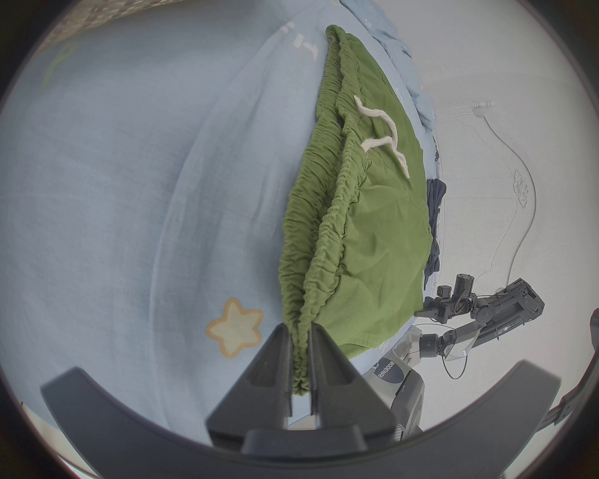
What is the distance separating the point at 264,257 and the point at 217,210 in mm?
38

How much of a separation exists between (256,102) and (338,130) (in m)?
0.066

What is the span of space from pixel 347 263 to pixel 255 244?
62mm

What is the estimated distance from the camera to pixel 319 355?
0.060 meters

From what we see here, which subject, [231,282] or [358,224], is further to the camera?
[358,224]

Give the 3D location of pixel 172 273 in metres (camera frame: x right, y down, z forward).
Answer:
(-0.059, 0.016, 0.063)

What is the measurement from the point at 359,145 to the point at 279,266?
0.348 feet

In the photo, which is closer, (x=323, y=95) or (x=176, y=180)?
(x=176, y=180)

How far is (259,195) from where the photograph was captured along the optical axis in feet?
0.295

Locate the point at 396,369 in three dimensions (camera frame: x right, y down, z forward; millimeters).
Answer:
(195, 261, 239)

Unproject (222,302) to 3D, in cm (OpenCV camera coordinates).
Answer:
(-4.1, 3.4, 7.9)

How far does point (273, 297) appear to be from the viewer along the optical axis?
100 mm

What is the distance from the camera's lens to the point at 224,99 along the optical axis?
0.069 m

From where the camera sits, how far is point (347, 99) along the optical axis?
0.117 m

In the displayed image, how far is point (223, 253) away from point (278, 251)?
3.5 centimetres

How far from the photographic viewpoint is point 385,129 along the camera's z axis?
0.477ft

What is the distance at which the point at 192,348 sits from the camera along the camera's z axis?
0.221 feet

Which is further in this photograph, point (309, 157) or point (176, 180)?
point (309, 157)

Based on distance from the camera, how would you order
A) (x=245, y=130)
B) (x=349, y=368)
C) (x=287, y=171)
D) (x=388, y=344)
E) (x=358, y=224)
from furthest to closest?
1. (x=388, y=344)
2. (x=358, y=224)
3. (x=287, y=171)
4. (x=245, y=130)
5. (x=349, y=368)

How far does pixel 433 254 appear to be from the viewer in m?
0.491

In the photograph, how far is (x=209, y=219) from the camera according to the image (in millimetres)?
73

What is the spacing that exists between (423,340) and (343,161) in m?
0.607

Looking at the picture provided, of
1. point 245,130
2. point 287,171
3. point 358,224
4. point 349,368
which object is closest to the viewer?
point 349,368
